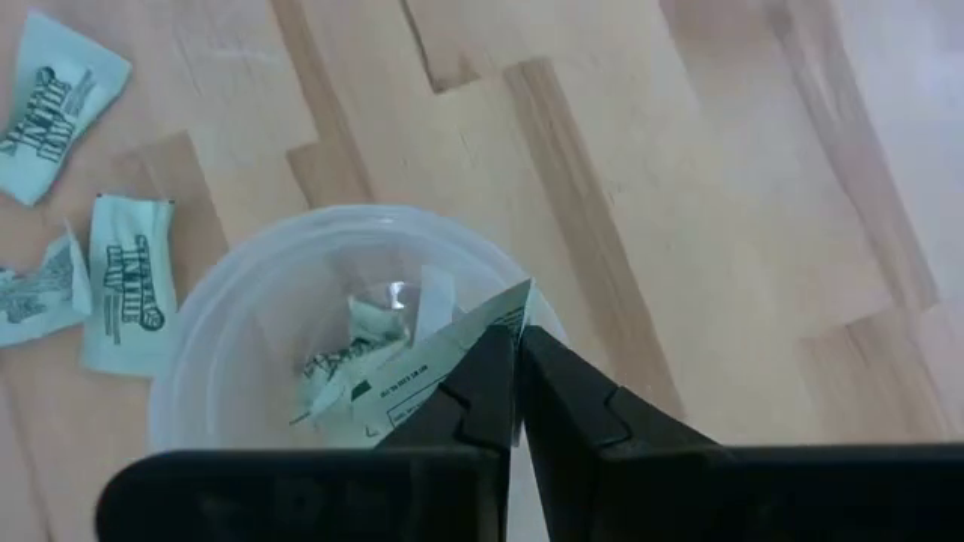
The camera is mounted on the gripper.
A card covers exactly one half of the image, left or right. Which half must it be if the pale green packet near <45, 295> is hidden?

Left.

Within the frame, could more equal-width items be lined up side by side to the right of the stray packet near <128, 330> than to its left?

Yes.

